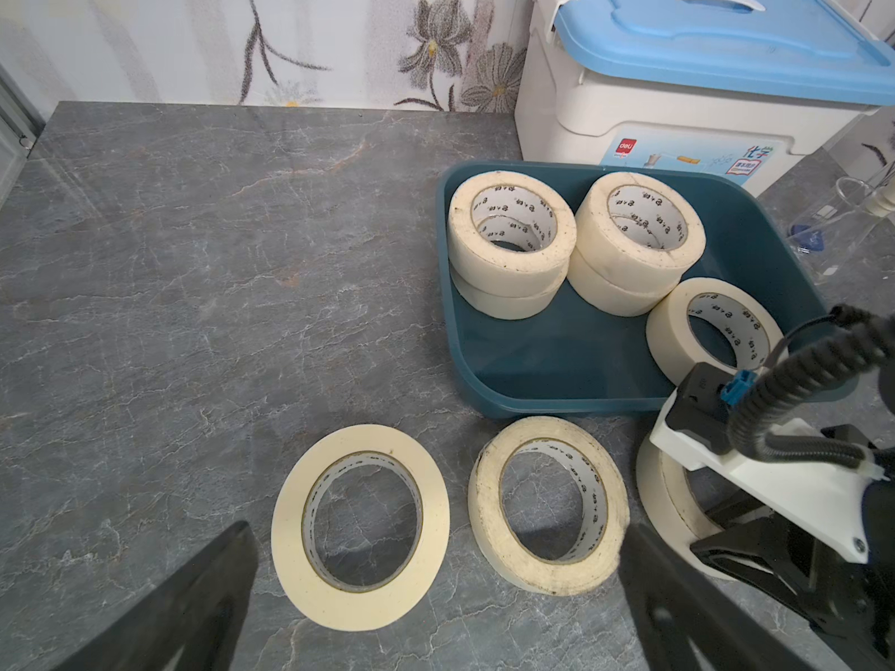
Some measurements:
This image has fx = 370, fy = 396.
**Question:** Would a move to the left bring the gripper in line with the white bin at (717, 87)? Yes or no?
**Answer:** No

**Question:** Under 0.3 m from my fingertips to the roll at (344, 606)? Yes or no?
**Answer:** Yes

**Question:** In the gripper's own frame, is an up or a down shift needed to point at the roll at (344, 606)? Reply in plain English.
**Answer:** Move down.

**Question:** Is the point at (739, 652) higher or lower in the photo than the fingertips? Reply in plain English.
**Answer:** The point at (739, 652) is lower in the photo.

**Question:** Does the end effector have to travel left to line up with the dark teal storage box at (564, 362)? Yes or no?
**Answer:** No

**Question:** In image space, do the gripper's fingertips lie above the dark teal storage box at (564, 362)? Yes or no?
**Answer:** No.

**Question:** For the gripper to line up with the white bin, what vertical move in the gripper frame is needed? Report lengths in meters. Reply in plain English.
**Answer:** 0.119 m up.

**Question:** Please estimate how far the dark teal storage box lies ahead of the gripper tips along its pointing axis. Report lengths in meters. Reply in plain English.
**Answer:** Roughly 0.245 m ahead of the tips.

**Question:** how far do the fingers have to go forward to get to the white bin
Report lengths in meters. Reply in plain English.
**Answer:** Still 0.313 m.

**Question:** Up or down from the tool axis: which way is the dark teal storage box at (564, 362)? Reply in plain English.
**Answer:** Go down.

